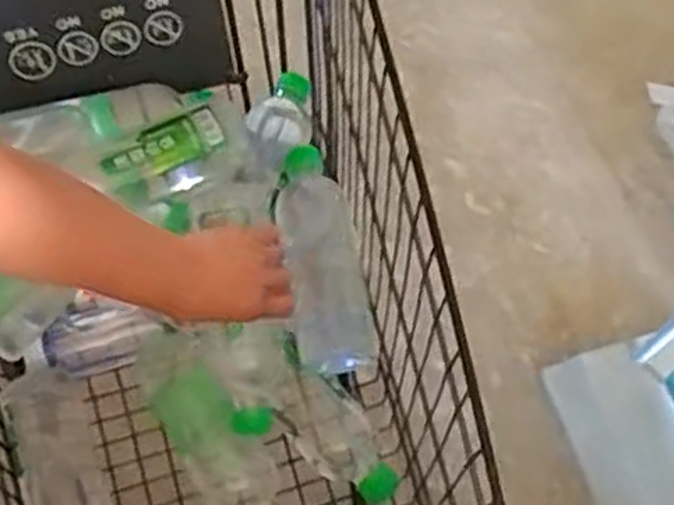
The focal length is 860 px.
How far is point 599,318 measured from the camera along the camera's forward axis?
4.131 ft

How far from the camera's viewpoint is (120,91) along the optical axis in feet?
2.519

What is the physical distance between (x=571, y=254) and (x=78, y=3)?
0.857 meters

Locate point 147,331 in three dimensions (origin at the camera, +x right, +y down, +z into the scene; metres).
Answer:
(-0.173, 0.072, 0.780)

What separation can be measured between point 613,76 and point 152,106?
0.899 m

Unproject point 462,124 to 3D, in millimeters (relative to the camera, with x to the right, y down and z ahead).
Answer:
(203, -207, 1398)

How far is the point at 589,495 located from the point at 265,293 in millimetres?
709

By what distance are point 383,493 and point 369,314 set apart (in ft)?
0.487

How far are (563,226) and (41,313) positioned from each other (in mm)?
838

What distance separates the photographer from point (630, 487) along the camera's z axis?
1132 millimetres

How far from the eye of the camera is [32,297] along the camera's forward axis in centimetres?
77.7

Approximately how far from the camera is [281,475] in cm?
73.1

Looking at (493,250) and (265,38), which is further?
(493,250)

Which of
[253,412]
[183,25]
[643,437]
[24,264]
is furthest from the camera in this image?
[643,437]

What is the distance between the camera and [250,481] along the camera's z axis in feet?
2.285

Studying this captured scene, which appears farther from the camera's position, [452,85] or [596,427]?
[452,85]

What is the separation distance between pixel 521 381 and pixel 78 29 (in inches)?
30.84

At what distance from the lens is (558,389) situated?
1201mm

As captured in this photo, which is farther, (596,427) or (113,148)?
(596,427)

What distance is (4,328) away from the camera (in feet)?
2.527

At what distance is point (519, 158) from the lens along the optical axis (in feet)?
4.528

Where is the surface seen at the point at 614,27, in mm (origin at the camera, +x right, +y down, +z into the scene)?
(468, -380, 1461)

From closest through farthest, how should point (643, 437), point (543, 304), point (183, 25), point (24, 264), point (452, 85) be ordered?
point (24, 264) < point (183, 25) < point (643, 437) < point (543, 304) < point (452, 85)
